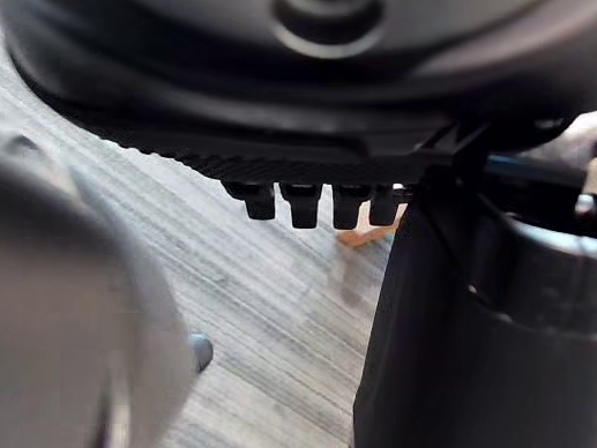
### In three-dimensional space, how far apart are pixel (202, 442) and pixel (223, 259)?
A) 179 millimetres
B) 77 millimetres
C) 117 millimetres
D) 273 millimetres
D

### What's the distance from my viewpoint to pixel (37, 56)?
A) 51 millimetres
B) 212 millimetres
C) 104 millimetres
A

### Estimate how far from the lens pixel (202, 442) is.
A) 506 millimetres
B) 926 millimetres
A

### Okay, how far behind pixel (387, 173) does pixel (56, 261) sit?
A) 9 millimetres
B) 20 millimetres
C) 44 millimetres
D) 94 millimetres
D

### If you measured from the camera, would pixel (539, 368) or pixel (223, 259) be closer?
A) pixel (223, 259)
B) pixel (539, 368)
B

